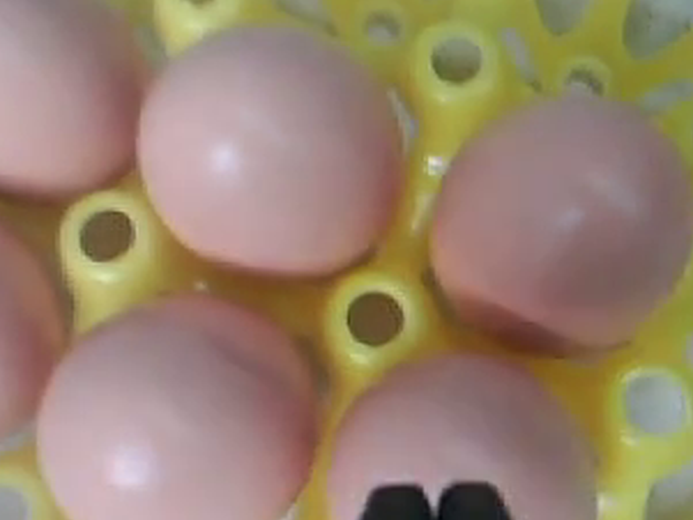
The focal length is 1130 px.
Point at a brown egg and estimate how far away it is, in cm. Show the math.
Position in the image: (272, 143)
Edge pixels: (139, 151), (401, 151)
Size in the image = 401 - 139 = 262 px
Real size ≈ 4.2 cm
Depth = focal length * real size / size in the image = 1130 * 4.2 / 262 = 18.1 cm
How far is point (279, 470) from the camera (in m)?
0.171
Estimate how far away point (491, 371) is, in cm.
16.7
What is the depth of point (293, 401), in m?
0.174
